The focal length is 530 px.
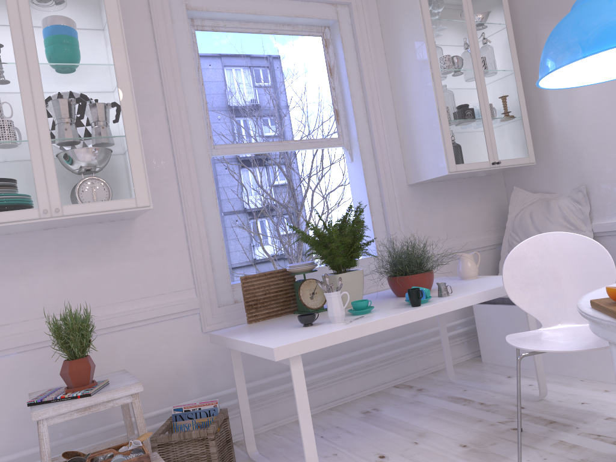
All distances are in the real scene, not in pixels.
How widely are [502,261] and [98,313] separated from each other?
8.86 ft

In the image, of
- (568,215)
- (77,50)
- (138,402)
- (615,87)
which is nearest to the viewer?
(138,402)

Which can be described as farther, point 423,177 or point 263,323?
point 423,177

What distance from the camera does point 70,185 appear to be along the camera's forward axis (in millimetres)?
2224

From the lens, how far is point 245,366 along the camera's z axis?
2932 mm

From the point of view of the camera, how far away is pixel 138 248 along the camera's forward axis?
2719 mm

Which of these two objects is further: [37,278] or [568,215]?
[568,215]

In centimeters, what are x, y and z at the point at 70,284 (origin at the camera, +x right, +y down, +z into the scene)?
(-114, 25, 255)

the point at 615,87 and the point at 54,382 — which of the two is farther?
the point at 615,87

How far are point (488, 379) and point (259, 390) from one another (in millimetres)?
1333

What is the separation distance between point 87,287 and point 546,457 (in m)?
2.15

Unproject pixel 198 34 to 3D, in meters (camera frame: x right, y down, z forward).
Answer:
(-0.64, -1.16, 3.14)

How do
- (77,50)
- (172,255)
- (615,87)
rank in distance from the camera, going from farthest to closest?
1. (615,87)
2. (172,255)
3. (77,50)

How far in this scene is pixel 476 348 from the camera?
372cm

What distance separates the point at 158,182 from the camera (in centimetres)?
280

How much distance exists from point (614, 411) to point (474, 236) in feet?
5.43

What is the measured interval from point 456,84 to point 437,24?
389 millimetres

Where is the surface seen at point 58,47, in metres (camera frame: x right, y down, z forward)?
(-1.05, -0.78, 2.25)

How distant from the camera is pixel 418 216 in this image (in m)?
3.62

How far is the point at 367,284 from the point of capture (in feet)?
11.0

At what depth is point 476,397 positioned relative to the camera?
112 inches

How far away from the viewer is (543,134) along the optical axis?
12.2 ft

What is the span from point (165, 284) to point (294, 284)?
67cm
